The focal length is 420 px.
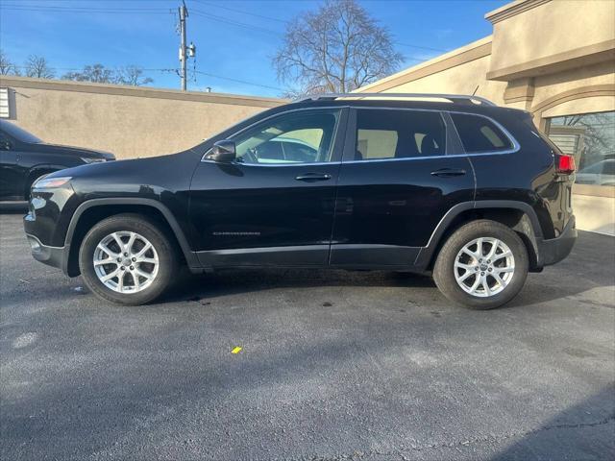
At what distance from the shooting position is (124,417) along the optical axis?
2354 millimetres

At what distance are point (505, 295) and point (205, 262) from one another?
111 inches

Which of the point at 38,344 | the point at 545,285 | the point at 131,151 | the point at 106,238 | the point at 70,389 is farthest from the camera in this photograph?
the point at 131,151

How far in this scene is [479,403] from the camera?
257cm

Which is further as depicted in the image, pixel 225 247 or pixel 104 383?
pixel 225 247

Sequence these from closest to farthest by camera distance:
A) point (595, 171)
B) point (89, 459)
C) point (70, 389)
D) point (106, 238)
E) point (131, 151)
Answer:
point (89, 459), point (70, 389), point (106, 238), point (595, 171), point (131, 151)

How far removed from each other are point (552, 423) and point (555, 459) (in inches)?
13.0

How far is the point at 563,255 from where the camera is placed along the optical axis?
4.11 m

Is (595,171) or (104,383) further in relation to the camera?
(595,171)

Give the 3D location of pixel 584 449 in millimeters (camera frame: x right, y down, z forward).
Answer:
(1432, 1134, 2195)

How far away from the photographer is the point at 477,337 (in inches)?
137

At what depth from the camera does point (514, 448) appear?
86.5 inches

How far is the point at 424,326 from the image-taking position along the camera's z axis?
12.0 ft

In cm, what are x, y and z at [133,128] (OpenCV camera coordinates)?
(-727, -426, 1770)

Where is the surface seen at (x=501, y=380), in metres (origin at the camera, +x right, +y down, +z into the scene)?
(1.29, 1.00, 2.84)

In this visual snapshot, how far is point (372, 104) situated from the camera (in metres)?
4.00

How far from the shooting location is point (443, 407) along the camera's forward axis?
2516 millimetres

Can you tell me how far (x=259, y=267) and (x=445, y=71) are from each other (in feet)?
34.8

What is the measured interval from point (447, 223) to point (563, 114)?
7.21 m

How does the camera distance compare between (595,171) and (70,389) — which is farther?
(595,171)

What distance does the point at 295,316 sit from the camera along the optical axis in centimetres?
378

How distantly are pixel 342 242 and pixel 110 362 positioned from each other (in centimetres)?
209

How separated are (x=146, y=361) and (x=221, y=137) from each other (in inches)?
78.7
